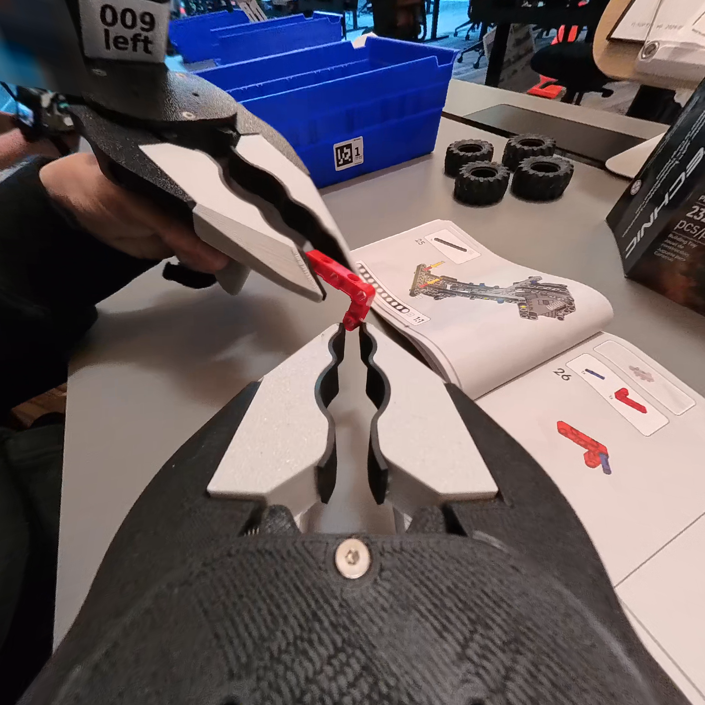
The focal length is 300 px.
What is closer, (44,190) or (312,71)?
(44,190)

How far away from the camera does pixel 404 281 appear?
0.260m

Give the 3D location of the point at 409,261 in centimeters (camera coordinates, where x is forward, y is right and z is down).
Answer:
(27.6, 5.3, -8.5)

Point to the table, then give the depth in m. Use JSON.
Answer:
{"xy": [172, 362], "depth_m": 0.227}

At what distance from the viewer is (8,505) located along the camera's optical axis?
16.9 centimetres

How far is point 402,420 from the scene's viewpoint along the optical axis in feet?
0.265

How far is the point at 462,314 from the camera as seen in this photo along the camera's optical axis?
20.5 cm

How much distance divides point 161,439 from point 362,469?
13.1 cm

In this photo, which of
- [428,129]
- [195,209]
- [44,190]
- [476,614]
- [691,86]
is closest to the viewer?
[476,614]

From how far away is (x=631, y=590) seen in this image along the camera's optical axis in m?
0.127

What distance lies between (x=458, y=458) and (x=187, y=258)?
0.180m

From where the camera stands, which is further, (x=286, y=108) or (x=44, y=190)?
(x=286, y=108)

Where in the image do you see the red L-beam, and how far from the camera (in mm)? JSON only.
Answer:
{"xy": [339, 280], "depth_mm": 136}

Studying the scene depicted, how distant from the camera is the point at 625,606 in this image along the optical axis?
12.5 cm

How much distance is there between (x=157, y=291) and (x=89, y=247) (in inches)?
3.25

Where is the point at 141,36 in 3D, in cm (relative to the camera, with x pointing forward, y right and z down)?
(14.7, -10.4, -15.6)

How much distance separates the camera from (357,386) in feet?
0.662

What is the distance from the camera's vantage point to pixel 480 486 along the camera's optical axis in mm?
65

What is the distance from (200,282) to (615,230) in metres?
0.364
